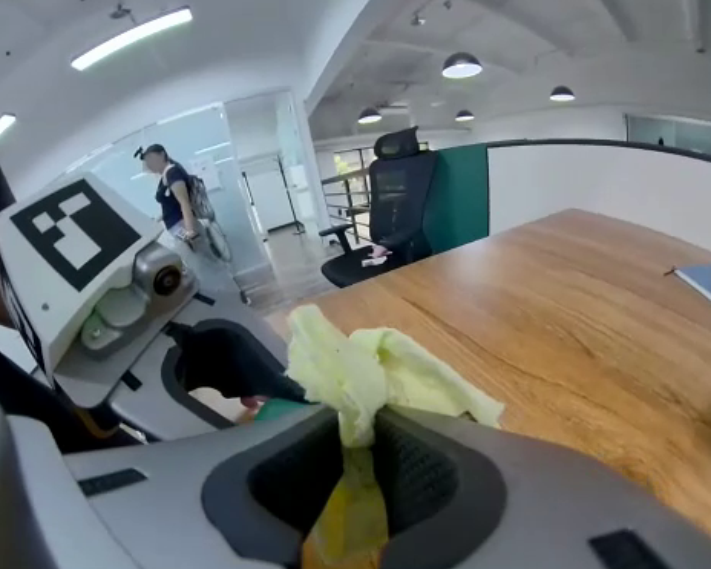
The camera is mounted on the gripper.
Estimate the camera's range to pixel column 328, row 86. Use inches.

94.7in

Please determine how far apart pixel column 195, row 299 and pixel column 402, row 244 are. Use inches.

40.8in

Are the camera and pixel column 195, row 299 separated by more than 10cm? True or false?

True

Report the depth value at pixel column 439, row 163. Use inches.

44.5in

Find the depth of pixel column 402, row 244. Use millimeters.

1096mm

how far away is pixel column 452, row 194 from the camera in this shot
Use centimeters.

112.8cm

